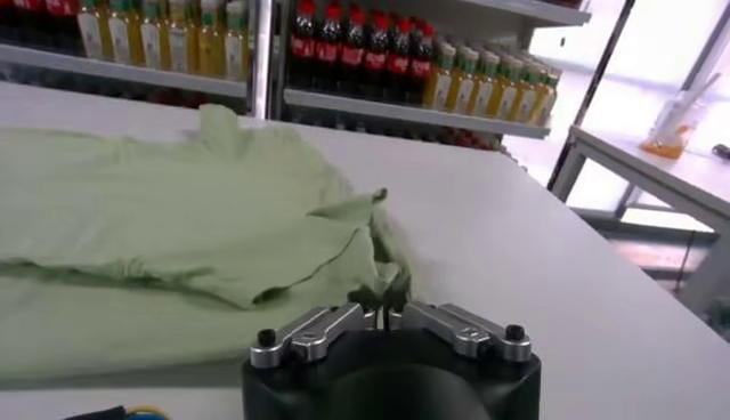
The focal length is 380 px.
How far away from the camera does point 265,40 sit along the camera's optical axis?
94.6 cm

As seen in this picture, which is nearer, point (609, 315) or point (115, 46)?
point (609, 315)

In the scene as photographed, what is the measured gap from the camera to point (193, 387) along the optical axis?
21.2 centimetres

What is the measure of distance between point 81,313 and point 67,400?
5.9 centimetres

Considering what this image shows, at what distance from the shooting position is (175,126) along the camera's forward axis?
528 mm

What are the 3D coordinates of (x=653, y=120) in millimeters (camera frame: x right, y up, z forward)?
(1537, 511, 2031)

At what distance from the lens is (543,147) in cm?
193.0

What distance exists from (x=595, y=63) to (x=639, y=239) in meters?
1.24

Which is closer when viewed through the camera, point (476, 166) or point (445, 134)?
point (476, 166)

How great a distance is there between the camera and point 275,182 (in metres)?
0.44

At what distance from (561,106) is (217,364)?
6.632 ft

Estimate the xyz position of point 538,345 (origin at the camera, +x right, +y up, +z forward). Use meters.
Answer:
(0.132, -0.102, 0.294)

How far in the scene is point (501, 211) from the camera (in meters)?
0.49

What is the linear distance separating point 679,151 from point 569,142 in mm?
287

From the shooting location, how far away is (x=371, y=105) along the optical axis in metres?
1.15

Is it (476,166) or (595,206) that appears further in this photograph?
(595,206)

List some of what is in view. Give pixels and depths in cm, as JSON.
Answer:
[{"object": "shirt", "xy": [171, 216], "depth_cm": 34.0}]

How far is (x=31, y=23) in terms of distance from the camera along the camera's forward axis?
38.52 inches
